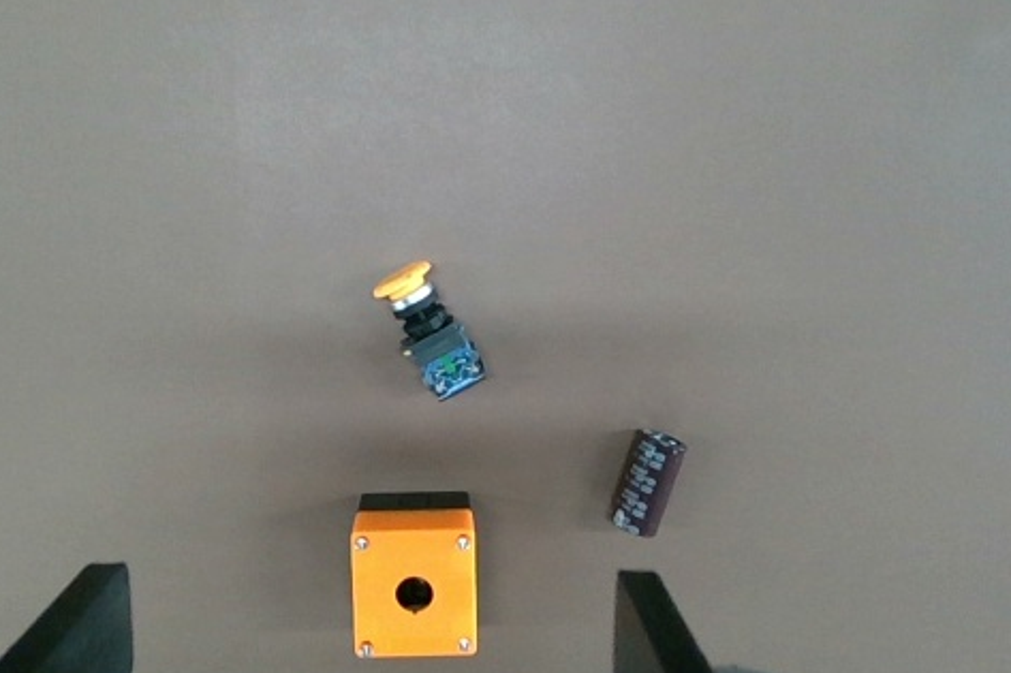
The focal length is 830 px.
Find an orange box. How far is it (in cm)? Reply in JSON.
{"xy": [413, 541], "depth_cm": 47.9}
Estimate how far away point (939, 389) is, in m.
0.529
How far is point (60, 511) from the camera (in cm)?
53.9
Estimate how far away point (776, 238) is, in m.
0.517
